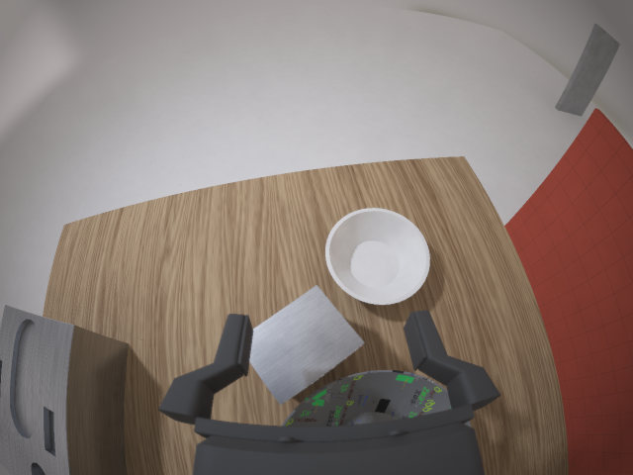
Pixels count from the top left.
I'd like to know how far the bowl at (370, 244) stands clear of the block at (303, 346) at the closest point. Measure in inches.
0.7
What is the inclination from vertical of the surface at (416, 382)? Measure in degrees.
39
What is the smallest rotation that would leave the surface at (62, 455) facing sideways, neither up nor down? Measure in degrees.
89
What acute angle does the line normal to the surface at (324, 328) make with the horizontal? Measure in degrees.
90
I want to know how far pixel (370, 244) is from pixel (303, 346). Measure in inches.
4.8
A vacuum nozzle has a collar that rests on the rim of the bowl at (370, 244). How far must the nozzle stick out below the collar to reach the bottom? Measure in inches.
0.9
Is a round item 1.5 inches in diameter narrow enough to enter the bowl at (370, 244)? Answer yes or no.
Yes
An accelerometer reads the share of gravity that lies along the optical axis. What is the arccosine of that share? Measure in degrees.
30
